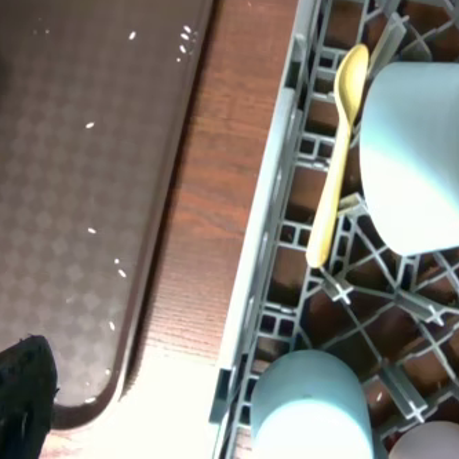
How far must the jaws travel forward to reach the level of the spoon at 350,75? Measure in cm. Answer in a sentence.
For the fingertips to be even with the spoon at 350,75, the arm must advance 25.4cm.
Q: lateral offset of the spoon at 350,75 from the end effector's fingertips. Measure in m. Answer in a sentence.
To line the gripper up with the spoon at 350,75, it needs to move 0.058m to the right.
